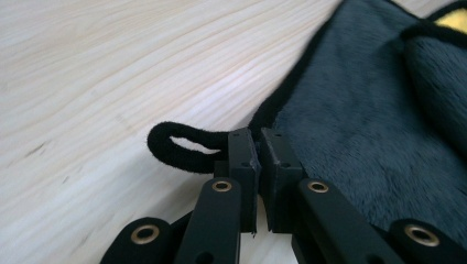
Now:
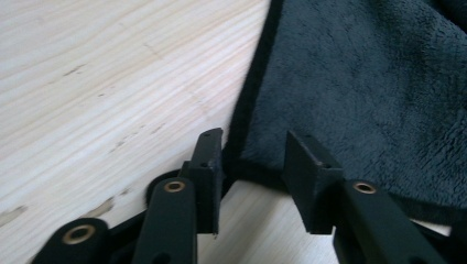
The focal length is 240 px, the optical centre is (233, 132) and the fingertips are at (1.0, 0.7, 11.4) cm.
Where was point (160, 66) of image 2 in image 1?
[132, 144]
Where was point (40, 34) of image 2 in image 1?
[1, 105]
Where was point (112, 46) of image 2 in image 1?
[82, 119]
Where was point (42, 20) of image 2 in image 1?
[5, 87]
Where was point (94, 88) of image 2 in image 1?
[57, 171]
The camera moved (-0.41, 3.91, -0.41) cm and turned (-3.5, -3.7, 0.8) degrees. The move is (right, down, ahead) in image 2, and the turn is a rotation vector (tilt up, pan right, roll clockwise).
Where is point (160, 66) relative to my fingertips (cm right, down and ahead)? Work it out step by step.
Match in image 1: (132, 144)
Lens distortion: small
With the camera's turn undone = (132, 144) rotated by (3.5, 3.7, -0.8) degrees = (150, 130)
Disparity in y = 130 - 66 = 64 px
Pixels from centre = 130 - 132 = -2 px
Depth = (focal length × move down - pixels from centre × move ahead) / disparity = (240 × 3.91 - (-2) × (-0.41)) / 64 = (938.4 - 0.82) / 64 = 937.58 / 64 = 14.6 cm
Right of the camera = (x - centre x) × depth / focal length = (160 - 233) × 14.6 / 240 = -4.4 cm
Down from the camera = (y - centre y) × depth / focal length = (66 - 132) × 14.6 / 240 = -4.0 cm
From the fingertips = (right, down, depth) - fingertips = (-4.4, -4.0, 14.6) - (1.0, 0.7, 11.4) = (-5.4, -4.7, 3.2) cm
Between the fingers? no
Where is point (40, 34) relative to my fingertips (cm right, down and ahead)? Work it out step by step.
Match in image 1: (1, 105)
Lens distortion: small
With the camera's turn undone = (1, 105) rotated by (3.5, 3.7, -0.8) degrees = (27, 95)
Disparity in y = 95 - 34 = 61 px
Pixels from centre = 95 - 132 = -37 px
Depth = (focal length × move down - pixels from centre × move ahead) / disparity = (240 × 3.91 - (-37) × (-0.41)) / 61 = (938.4 - 15.17) / 61 = 923.23 / 61 = 15.1 cm
Right of the camera ≈ -12.3 cm
Down from the camera ≈ -6.2 cm
From the fingertips = (right, down, depth) - fingertips = (-12.3, -6.2, 15.1) - (1.0, 0.7, 11.4) = (-13.3, -6.9, 3.7) cm
Between the fingers? no
